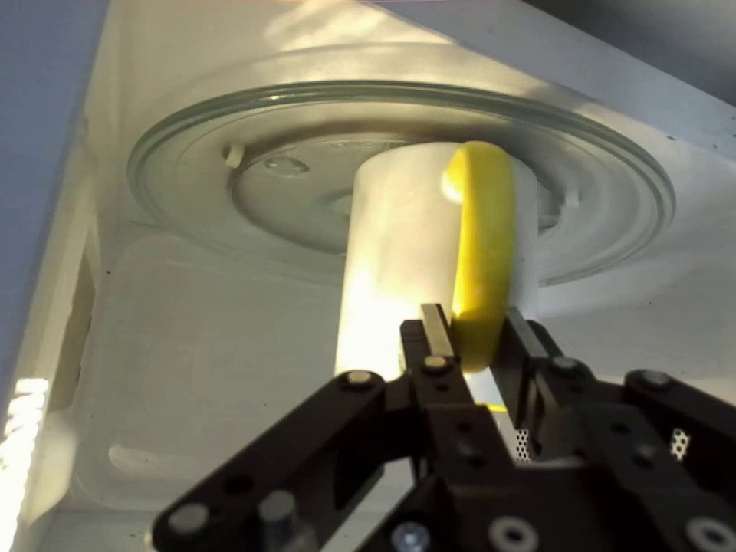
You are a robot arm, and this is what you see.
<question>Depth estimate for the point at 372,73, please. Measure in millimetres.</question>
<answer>176 mm</answer>
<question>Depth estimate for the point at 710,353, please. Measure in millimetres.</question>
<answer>265 mm</answer>
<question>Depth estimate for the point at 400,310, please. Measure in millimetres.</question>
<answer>179 mm</answer>
